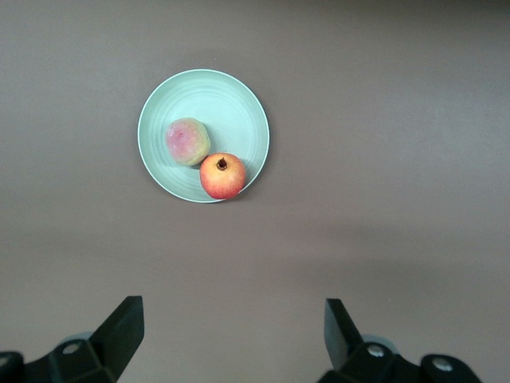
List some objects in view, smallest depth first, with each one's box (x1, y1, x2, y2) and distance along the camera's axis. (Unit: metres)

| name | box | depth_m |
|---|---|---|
| pink green peach | [165, 117, 210, 166] | 0.495 |
| mint green plate | [138, 69, 269, 203] | 0.546 |

